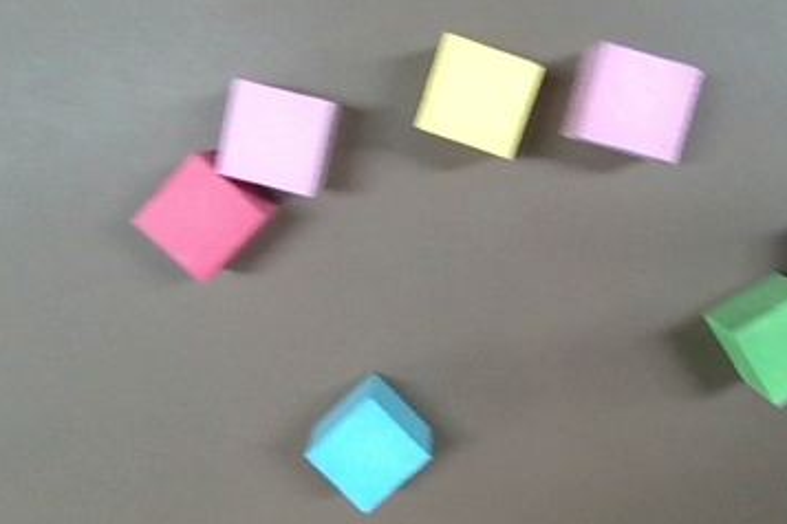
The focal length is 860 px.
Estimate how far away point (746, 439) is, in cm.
63.8
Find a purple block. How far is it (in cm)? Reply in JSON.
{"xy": [276, 133], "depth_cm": 52.8}
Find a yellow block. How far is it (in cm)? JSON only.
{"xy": [477, 100], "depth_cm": 52.5}
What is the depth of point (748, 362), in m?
0.565
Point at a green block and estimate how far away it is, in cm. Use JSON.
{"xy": [777, 331], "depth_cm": 56.0}
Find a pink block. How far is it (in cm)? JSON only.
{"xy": [633, 97], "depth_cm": 53.0}
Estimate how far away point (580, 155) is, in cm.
59.6
